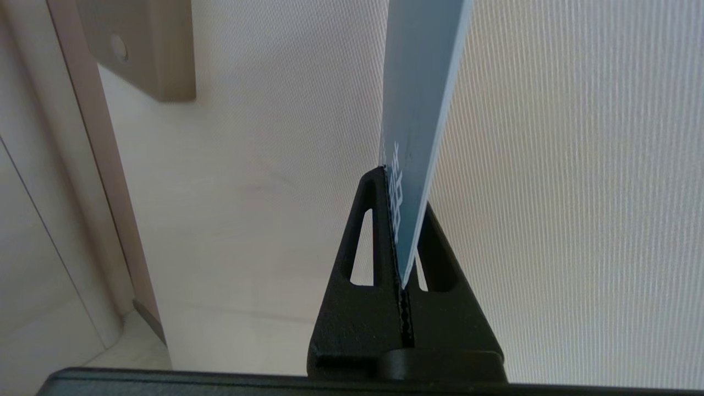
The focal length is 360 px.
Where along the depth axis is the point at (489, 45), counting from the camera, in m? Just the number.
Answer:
0.096
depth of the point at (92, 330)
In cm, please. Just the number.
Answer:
79.7
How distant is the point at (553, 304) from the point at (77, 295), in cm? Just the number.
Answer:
87.6
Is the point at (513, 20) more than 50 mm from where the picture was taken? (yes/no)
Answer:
yes
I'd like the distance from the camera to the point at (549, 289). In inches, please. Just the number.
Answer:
5.3
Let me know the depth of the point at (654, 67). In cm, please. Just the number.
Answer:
9.2
